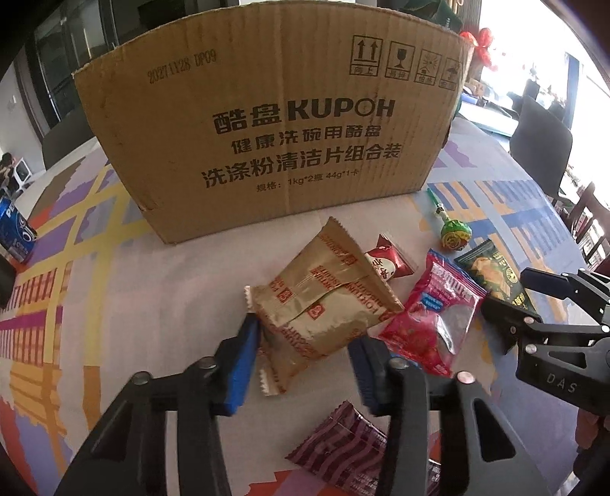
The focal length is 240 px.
Depth comparison of pixel (269,398) and pixel (199,373): the farther is pixel (269,398).
The z-distance from the camera to pixel (414,214) is 18cm.
Seen from the camera, pixel (483,211) lies at a depth of 18cm.
The distance from the camera to pixel (428,381) comes out to 7cm.
Pixel (288,401) has a depth from the camera of 11cm.
